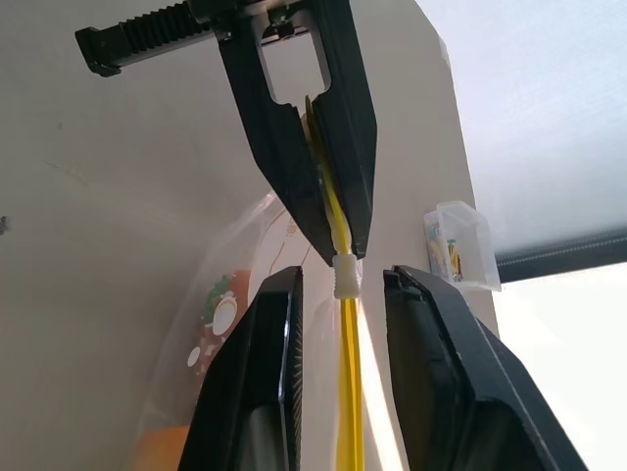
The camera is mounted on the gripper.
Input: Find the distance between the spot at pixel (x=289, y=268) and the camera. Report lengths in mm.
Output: The camera is 91 mm from the spot at pixel (x=289, y=268).
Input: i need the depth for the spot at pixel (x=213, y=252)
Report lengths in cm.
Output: About 21.7 cm.
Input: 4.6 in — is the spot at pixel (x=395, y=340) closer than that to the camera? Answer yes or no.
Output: yes
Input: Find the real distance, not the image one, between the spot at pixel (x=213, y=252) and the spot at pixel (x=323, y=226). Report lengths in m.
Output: About 0.122 m apart.
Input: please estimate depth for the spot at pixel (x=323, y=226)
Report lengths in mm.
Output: I'd say 110 mm.
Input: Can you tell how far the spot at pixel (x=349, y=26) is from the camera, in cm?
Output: About 10.0 cm from the camera.
